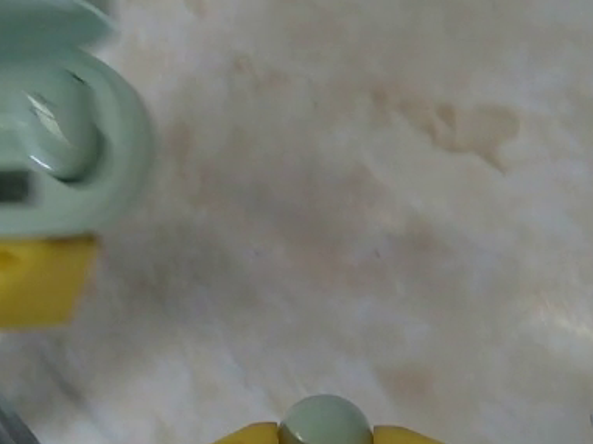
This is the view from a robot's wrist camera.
Suppose the picture is shown in a mirror. Does the earbud at (52, 112) then appear on the right? Answer in JSON.
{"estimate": "yes"}
Should the camera swing left or right to carry the earbud at (52, 112) away from the centre of the view? Answer in JSON.
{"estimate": "right"}
